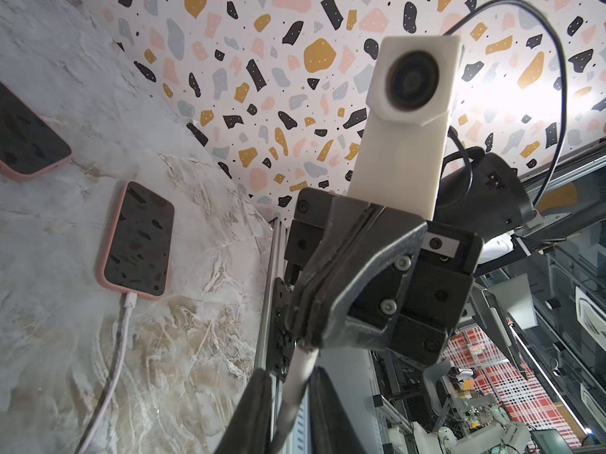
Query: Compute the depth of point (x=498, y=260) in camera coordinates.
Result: 0.407 m
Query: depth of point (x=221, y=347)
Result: 0.356 m
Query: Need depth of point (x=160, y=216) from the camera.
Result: 0.352 m
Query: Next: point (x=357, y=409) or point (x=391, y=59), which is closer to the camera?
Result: point (x=391, y=59)
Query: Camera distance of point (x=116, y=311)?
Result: 0.257 m
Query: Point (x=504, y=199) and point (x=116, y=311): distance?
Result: 0.358 m
